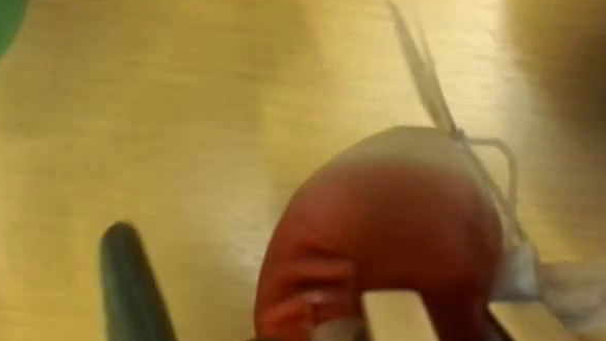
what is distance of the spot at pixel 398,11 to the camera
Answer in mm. 264mm.
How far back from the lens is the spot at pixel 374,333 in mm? 121mm.
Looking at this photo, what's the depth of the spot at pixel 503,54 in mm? 276mm.
